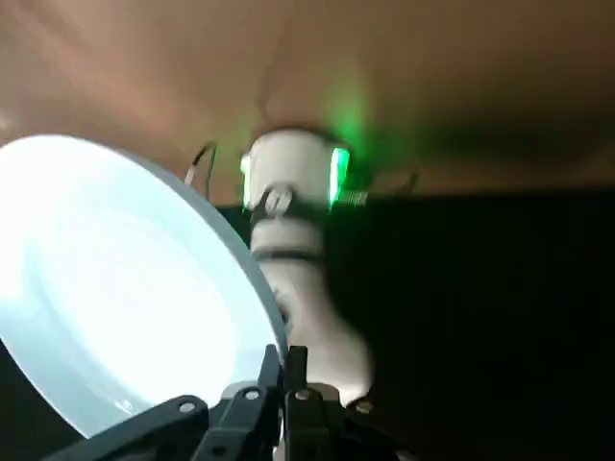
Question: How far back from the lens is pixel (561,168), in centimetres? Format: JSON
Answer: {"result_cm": 61.6}

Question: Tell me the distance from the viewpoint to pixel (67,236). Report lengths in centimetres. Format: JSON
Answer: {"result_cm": 16.5}

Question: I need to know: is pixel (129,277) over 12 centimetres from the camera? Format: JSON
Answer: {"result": true}

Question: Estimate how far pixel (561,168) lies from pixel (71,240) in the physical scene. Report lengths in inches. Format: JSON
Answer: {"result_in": 27.7}

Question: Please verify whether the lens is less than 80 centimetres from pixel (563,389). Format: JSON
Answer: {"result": true}

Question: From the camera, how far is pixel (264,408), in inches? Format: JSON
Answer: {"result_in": 4.0}

